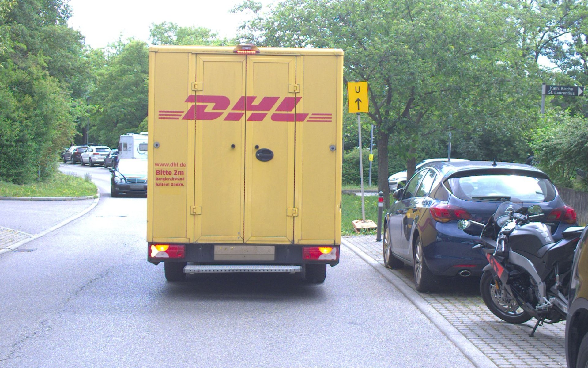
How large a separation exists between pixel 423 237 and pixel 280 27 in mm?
13904

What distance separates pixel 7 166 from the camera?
117 feet

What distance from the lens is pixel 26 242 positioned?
1847cm

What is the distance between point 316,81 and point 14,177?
26762mm

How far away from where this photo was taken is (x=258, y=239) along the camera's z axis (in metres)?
10.9

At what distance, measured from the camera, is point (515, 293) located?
367 inches

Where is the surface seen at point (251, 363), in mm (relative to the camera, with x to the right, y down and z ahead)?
(-301, 1367, 7879)

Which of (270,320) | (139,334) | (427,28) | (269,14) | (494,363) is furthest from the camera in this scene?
(269,14)

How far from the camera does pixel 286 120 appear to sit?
10913 millimetres

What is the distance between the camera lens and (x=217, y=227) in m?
11.0

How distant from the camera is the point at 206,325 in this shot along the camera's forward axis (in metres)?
9.61

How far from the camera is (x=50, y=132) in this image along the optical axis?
121 feet

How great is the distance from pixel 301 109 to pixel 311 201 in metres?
0.96

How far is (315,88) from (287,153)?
73cm

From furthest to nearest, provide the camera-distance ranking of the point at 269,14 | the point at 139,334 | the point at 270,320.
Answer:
the point at 269,14
the point at 270,320
the point at 139,334

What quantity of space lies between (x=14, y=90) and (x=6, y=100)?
0.43m

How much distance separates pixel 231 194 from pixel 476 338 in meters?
3.21

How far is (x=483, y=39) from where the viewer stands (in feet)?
79.2

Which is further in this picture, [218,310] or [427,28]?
[427,28]

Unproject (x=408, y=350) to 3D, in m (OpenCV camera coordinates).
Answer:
(0.94, 1.36, 8.48)

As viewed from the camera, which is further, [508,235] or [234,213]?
[234,213]

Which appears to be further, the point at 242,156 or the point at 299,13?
the point at 299,13

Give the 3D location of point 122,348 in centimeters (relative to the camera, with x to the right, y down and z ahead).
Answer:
(-137, 135, 851)
